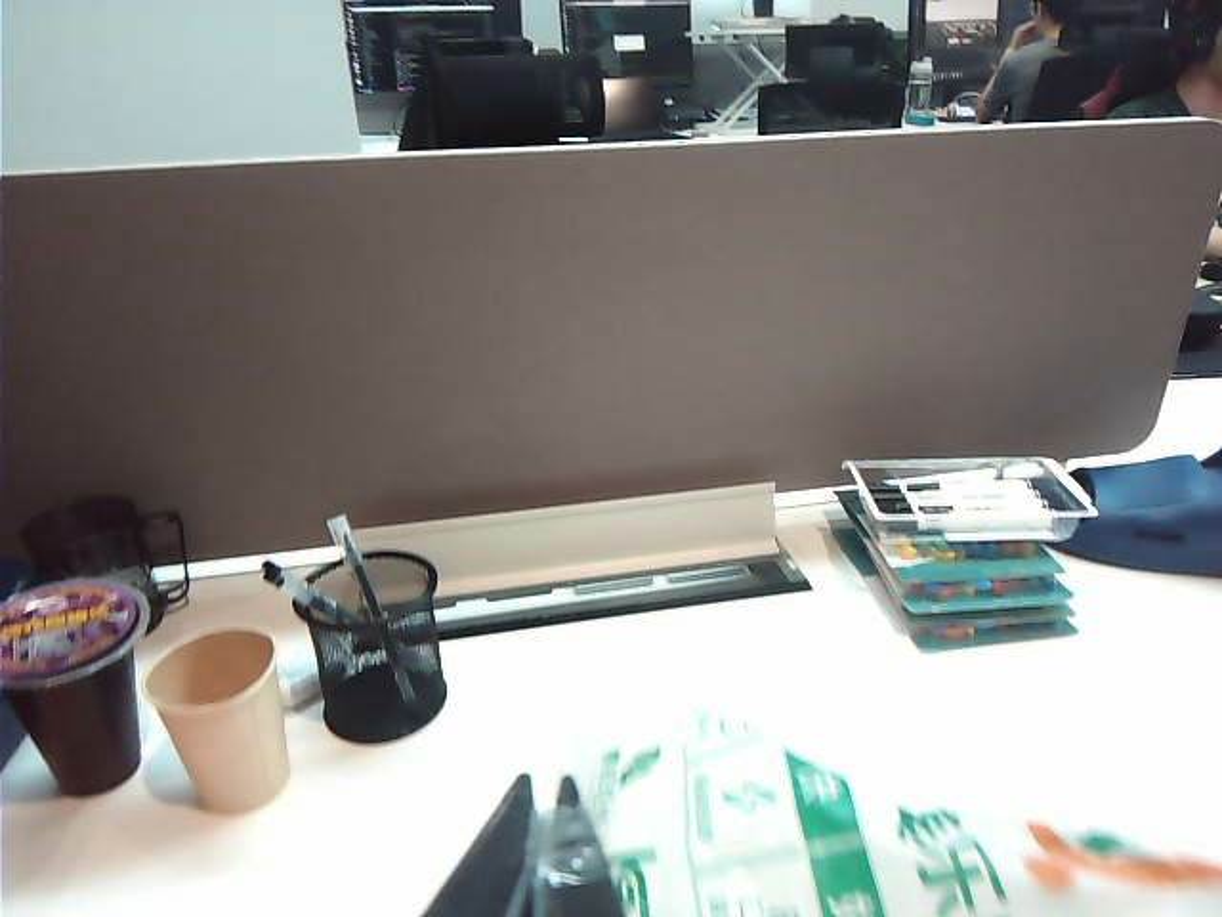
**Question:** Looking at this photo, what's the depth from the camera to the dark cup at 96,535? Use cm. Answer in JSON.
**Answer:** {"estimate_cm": 63.5}

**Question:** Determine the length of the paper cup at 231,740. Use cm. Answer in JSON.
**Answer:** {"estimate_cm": 10.6}

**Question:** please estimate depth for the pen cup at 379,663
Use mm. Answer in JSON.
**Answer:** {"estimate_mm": 567}

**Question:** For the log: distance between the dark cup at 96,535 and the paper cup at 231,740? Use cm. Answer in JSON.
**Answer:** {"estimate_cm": 23.9}

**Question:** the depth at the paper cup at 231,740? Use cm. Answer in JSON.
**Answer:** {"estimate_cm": 49.5}

